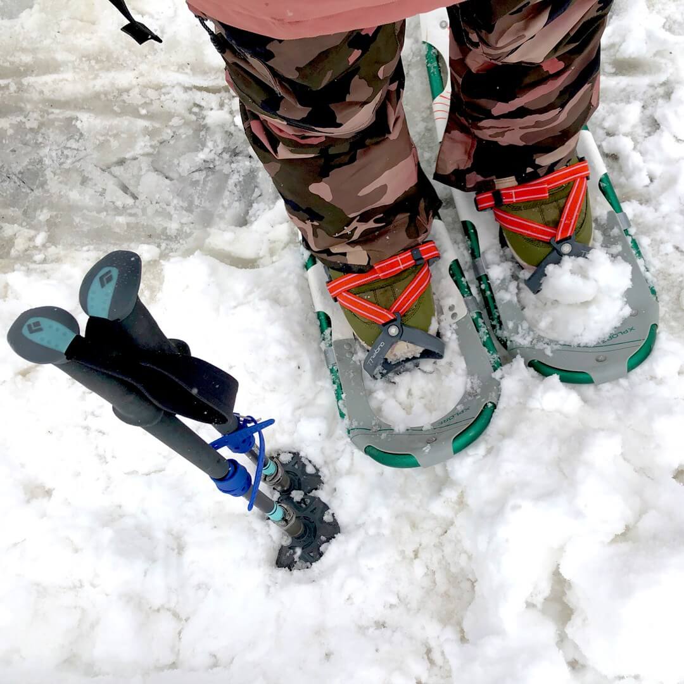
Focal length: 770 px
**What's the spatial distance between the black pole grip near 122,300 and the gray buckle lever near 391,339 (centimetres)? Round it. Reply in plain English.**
I'd say 43 cm.

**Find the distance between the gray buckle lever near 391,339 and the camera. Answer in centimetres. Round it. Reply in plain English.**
The depth is 93 cm.

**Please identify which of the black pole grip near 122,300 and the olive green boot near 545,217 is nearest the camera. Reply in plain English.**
The black pole grip is nearer.

